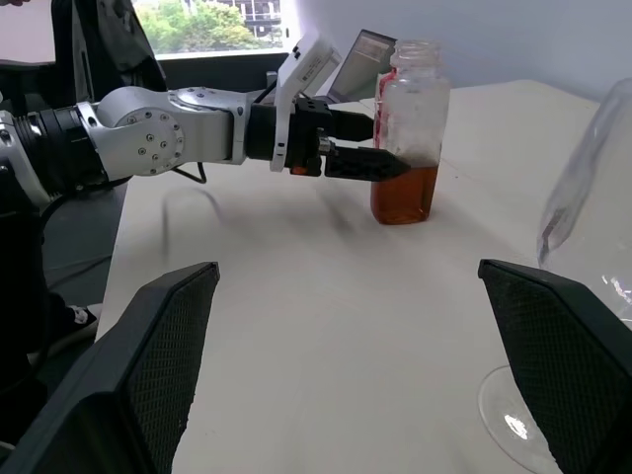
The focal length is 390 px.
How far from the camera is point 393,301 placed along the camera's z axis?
29.7 cm

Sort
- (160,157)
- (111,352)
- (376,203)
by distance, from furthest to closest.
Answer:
(376,203) > (160,157) > (111,352)

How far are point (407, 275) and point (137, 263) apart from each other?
0.235m

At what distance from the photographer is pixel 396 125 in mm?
313

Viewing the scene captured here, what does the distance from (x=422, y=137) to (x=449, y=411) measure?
0.210m

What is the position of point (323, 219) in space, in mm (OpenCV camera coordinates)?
(14, -17, 397)

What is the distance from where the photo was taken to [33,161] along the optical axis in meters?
0.274

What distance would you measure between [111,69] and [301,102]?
0.883 meters

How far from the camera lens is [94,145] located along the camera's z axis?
0.915 feet

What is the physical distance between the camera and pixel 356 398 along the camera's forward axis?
0.757 feet

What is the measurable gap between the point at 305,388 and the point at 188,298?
6.96 inches

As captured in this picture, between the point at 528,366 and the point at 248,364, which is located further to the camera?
the point at 248,364

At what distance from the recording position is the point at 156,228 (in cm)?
39.2

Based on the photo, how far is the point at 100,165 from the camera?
11.28 inches

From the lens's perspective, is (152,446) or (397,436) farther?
(397,436)

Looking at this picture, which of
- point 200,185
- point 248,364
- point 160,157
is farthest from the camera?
point 200,185

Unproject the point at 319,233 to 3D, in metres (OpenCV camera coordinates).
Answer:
(0.010, -0.003, 0.376)

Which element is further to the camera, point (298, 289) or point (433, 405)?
point (298, 289)

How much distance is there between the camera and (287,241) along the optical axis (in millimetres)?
367

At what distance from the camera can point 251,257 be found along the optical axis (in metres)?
0.348

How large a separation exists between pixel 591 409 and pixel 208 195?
0.421 meters

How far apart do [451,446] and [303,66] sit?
0.267 meters

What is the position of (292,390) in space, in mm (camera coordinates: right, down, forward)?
(-10, 94, 236)
